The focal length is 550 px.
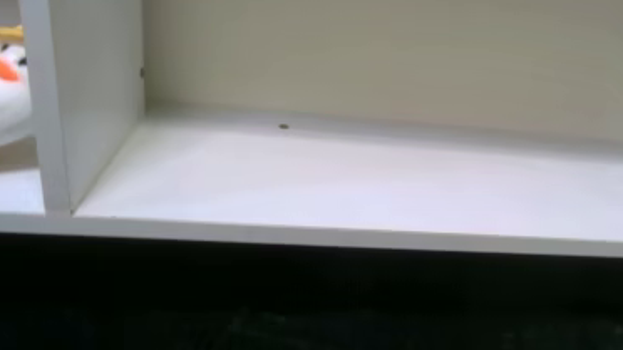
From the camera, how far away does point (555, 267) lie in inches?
18.01

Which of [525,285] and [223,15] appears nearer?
[525,285]

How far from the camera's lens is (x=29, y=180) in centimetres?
34.2

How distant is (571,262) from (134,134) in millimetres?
378

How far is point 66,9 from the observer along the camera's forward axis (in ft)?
0.97

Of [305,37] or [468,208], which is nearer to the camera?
[468,208]

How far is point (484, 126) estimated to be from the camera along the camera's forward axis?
1.634 ft

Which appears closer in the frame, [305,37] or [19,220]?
[19,220]

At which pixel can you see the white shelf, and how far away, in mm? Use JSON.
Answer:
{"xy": [461, 190], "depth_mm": 372}

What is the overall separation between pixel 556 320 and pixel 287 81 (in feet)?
0.96

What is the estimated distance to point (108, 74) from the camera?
36.7 centimetres

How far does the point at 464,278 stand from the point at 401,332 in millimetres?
93

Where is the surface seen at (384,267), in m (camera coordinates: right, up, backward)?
(0.061, -0.076, -0.444)

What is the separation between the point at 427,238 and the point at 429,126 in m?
0.20

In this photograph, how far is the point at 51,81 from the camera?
286 mm

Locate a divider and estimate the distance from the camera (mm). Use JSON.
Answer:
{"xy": [82, 47], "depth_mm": 321}

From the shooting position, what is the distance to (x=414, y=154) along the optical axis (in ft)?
1.39

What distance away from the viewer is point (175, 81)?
0.48 m

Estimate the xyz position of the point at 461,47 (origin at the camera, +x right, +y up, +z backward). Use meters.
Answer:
(0.131, 0.110, -0.468)
